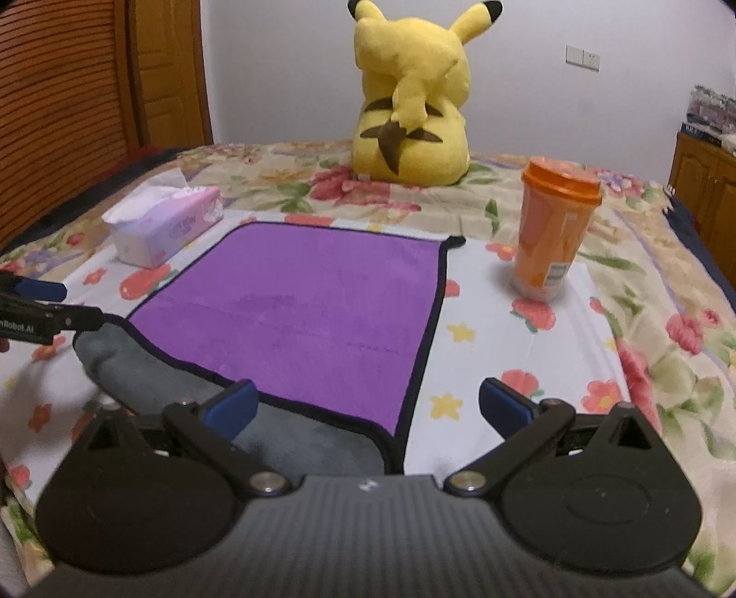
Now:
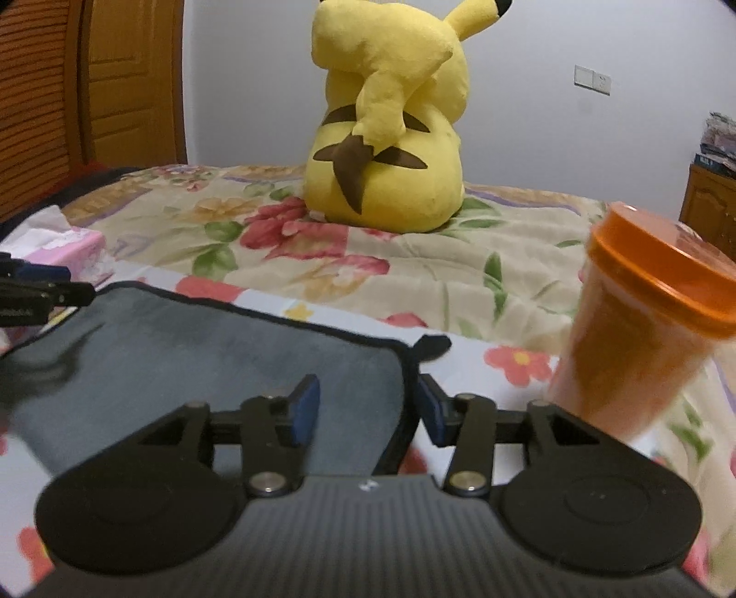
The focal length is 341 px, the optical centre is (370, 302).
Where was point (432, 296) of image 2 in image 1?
[451, 222]
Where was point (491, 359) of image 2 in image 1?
[489, 248]
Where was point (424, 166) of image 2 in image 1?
[440, 140]
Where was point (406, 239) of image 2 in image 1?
[431, 191]
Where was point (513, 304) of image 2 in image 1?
[503, 227]
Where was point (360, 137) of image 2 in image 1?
[397, 122]
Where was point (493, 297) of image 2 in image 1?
[490, 223]
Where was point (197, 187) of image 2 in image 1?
[252, 160]
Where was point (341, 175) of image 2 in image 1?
[385, 147]
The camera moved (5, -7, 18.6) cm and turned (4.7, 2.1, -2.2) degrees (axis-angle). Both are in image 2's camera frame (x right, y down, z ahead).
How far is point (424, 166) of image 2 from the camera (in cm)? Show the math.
In image 1: (440, 140)
Lens distortion: too large to triangulate
Estimated depth ≈ 42.4 cm
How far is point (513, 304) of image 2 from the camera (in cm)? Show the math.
In image 1: (503, 227)
Lens distortion: too large to triangulate
Estimated depth ≈ 32.0 cm
